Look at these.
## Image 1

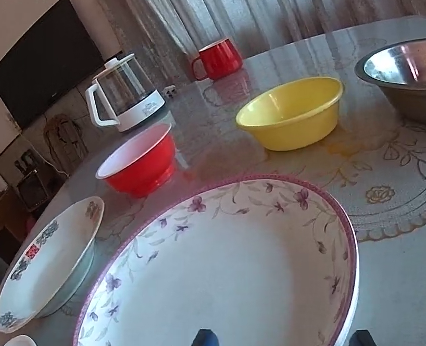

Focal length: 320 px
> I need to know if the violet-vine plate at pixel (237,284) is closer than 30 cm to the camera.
yes
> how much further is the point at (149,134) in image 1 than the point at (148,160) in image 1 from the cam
~8.0 cm
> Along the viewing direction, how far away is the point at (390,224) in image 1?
~17.9 cm
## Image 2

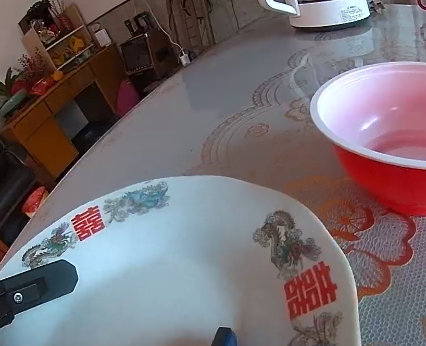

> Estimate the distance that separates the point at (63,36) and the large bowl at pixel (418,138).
~327.2 cm
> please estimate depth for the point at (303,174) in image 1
~27.0 cm
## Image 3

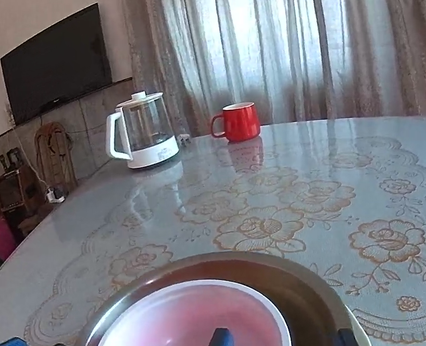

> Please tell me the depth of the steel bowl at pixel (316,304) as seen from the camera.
~16.9 cm
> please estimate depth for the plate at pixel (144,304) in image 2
~15.4 cm
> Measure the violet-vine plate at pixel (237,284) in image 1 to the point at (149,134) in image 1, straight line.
~30.0 cm
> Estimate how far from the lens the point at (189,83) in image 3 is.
~194.5 cm
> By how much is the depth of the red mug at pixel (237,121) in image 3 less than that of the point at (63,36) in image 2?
190.8 cm
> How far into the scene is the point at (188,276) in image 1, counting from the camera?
~22.4 cm
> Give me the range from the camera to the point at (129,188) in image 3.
~66.6 cm
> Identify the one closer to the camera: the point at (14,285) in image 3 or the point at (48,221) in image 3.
the point at (14,285) in image 3
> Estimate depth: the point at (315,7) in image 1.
~160.3 cm
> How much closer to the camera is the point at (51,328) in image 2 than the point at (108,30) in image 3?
178.6 cm
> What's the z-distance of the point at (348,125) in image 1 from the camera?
~30.6 cm
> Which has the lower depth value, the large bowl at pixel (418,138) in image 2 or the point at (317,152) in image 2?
the large bowl at pixel (418,138) in image 2
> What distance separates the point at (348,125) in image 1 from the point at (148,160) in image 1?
~22.0 cm
